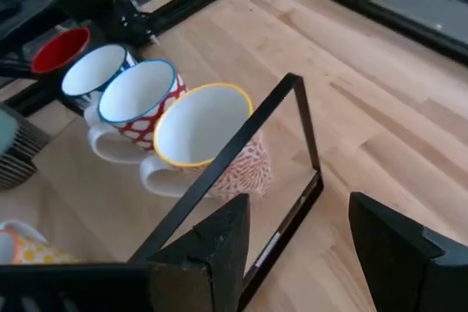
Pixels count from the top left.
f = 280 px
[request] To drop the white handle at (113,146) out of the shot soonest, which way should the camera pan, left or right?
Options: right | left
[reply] right
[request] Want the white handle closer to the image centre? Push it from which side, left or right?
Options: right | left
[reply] left
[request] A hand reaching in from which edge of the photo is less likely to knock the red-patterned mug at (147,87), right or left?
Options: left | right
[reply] right
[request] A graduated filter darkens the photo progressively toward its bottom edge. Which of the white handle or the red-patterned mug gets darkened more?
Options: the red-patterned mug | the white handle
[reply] the white handle
